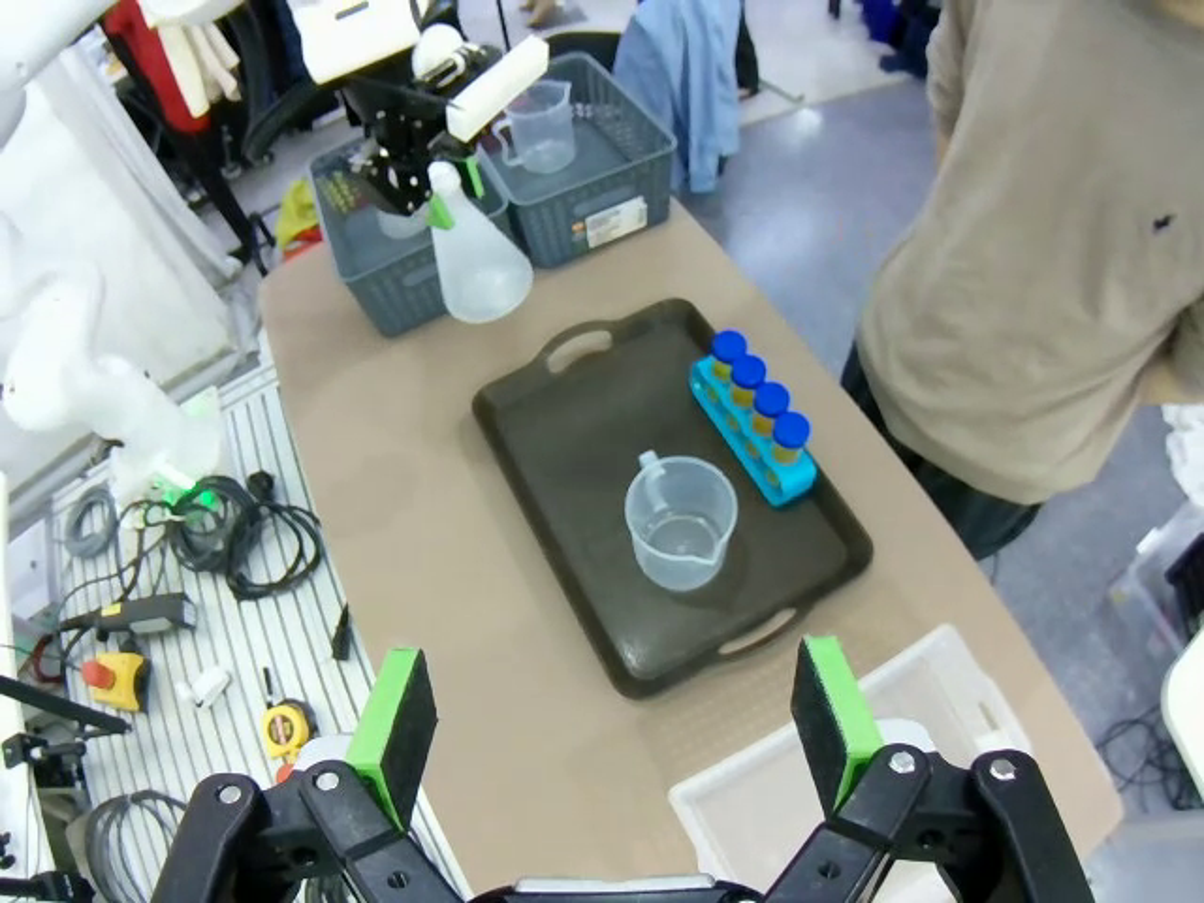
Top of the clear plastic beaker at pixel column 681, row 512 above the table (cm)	10.8
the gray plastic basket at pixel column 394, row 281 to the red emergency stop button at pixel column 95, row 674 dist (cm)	67.6
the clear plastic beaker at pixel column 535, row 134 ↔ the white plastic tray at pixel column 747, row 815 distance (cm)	88.0
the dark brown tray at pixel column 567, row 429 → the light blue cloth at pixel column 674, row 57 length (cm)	142.3
